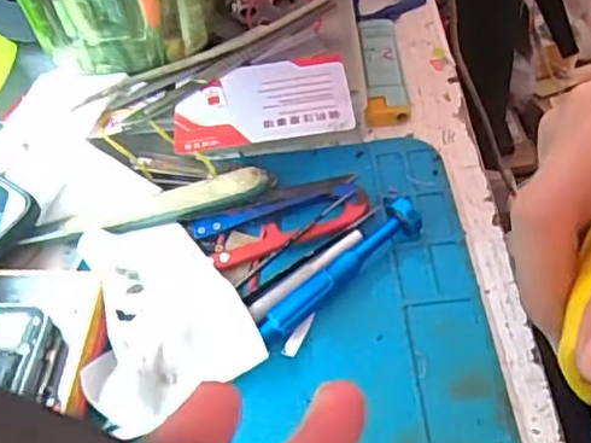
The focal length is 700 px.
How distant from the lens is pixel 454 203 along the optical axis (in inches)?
12.66

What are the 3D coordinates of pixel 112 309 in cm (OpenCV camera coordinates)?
(-7.2, 3.4, 28.2)

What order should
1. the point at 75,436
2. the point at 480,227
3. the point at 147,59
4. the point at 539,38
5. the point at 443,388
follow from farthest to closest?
the point at 539,38 > the point at 147,59 > the point at 480,227 > the point at 443,388 > the point at 75,436

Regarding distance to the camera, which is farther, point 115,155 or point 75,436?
point 115,155

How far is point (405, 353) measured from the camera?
0.28 metres

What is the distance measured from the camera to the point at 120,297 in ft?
0.93

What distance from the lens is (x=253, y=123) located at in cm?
32.5

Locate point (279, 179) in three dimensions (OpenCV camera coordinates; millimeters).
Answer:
(-8, -21, 338)

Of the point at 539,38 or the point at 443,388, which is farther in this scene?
the point at 539,38

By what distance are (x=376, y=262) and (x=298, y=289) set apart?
0.04 metres

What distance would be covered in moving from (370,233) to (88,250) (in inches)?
4.87

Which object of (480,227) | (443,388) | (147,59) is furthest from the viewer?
(147,59)

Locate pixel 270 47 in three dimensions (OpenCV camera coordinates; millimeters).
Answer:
(-13, -91, 355)

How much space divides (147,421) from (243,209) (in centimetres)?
10.2

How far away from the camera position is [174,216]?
0.32 meters

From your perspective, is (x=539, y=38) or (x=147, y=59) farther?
(x=539, y=38)

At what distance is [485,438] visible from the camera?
0.26m

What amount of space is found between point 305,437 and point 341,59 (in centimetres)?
23.2

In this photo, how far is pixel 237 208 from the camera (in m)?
0.33

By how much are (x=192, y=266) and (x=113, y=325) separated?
1.64 inches

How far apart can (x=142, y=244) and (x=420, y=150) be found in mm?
140

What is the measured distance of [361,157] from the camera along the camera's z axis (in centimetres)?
34.3

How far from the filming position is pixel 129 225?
318mm
